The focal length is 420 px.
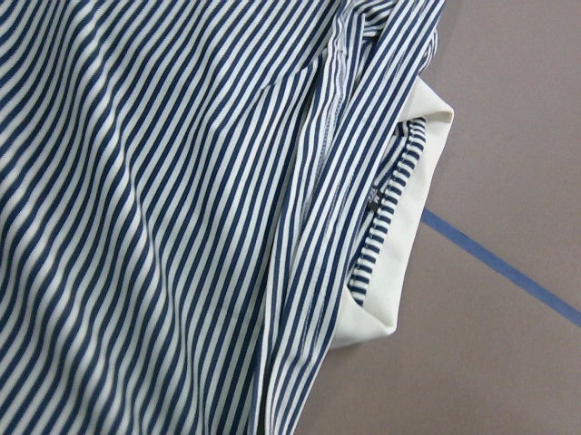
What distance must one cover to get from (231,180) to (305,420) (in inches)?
5.08

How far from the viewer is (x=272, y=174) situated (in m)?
0.230

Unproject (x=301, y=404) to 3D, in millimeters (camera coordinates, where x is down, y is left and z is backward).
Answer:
(95, -5, -210)

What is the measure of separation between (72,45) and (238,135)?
0.310ft

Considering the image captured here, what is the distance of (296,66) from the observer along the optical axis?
25.5 centimetres

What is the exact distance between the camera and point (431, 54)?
0.295 m

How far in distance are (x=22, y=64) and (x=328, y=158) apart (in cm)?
16.4

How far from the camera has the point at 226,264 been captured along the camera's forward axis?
0.211 metres

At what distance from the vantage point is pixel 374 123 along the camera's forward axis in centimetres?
25.5

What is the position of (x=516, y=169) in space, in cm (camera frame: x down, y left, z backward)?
(-3.4, -16.7, -31.2)

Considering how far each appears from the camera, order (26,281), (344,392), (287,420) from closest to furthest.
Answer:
(26,281), (287,420), (344,392)

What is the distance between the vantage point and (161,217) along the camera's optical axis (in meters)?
0.212

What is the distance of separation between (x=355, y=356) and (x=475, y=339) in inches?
3.33

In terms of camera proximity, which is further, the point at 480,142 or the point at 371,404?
the point at 480,142

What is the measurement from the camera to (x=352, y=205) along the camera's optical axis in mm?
236

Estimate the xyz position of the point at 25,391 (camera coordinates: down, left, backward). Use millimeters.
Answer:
(74, 112, -176)

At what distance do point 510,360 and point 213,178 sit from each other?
21.8cm

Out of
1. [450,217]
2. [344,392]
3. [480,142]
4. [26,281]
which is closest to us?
[26,281]

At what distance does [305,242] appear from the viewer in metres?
0.219

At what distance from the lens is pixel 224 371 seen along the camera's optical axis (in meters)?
0.200

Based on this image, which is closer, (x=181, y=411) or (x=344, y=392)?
(x=181, y=411)

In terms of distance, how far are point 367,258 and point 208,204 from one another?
3.68 inches

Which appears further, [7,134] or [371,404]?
[371,404]
